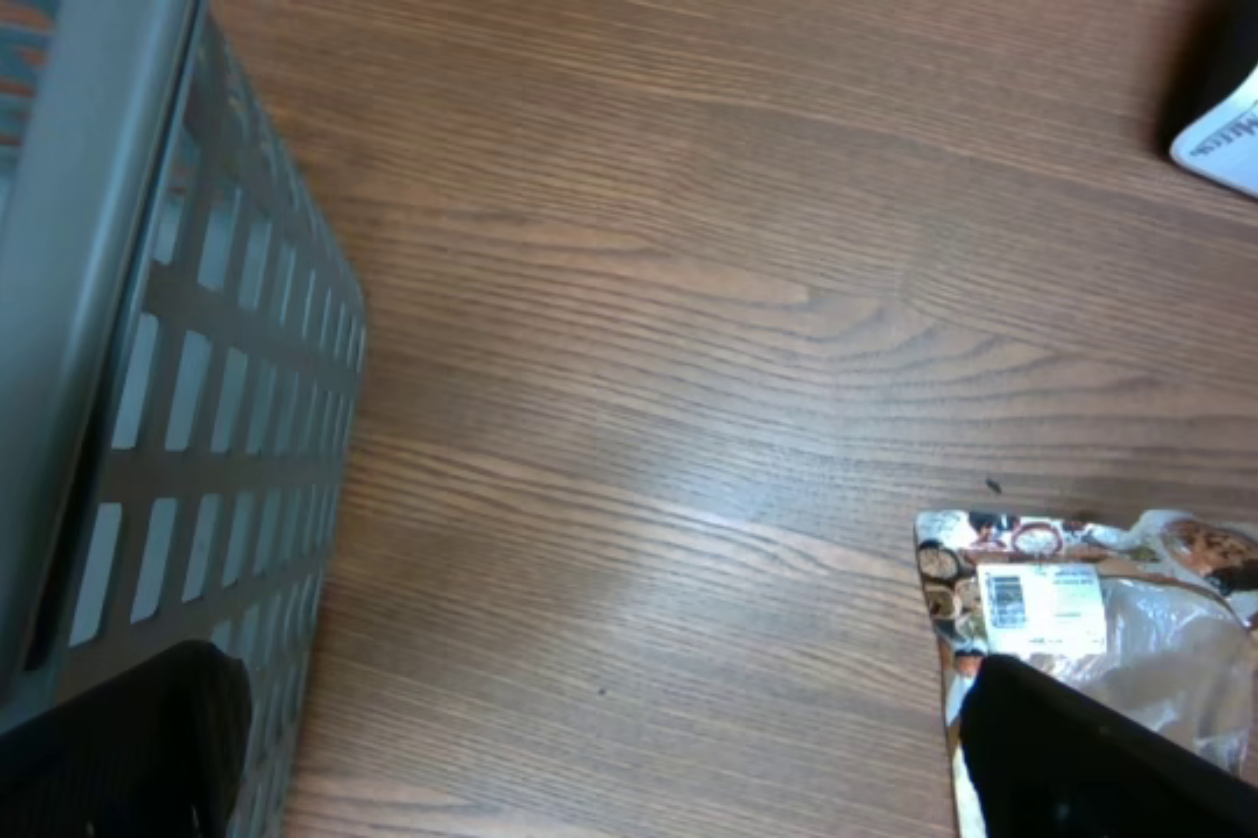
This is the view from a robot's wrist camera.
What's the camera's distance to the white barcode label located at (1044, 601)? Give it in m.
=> about 0.37 meters
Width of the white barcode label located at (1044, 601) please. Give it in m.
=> about 0.06 meters
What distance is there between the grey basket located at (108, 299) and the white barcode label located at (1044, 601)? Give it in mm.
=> about 407 millimeters
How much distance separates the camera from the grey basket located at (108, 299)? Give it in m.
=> about 0.10 meters
